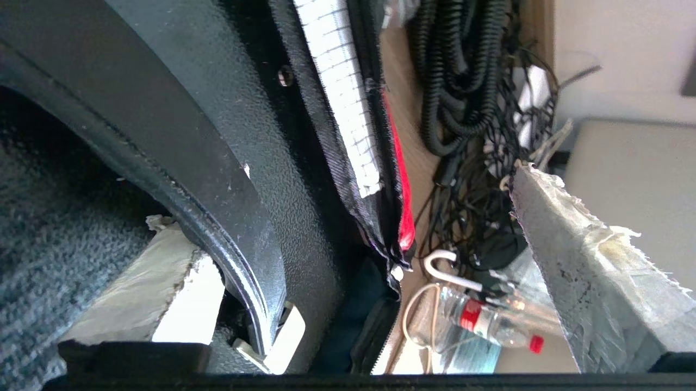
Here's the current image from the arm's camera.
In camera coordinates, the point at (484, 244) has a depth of 69.6 cm.
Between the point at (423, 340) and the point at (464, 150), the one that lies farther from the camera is the point at (423, 340).
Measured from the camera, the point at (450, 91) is 45.9 cm away.
